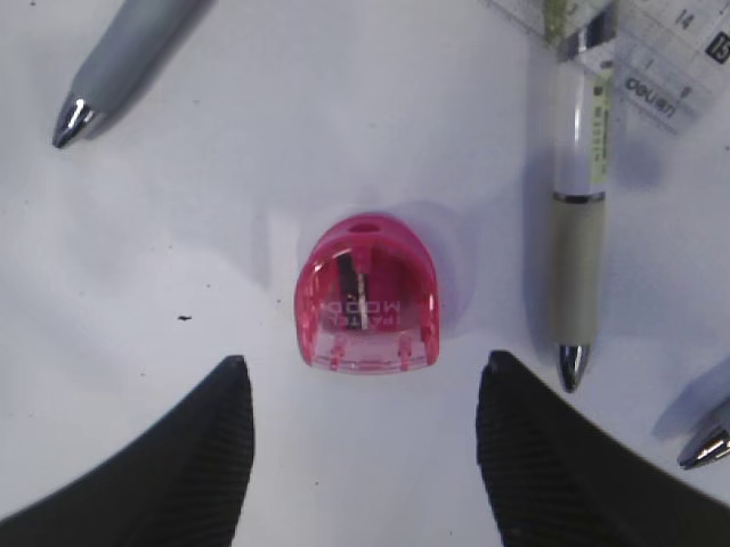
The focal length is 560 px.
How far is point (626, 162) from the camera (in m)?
0.136
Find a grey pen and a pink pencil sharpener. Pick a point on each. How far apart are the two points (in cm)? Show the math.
Grey pen: pixel (145, 25), depth ≈ 12.9 cm
Pink pencil sharpener: pixel (366, 299), depth ≈ 13.9 cm
Gap in the image plane ≈ 8.1 cm
Depth gap = 13.9 - 12.9 = 1.0 cm
Straight-line distance = √(gap in the image plane² + depth gap²) = √(8.1² + 1.0²) = 8.2 cm
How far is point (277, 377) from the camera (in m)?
0.169
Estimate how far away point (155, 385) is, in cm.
17.5
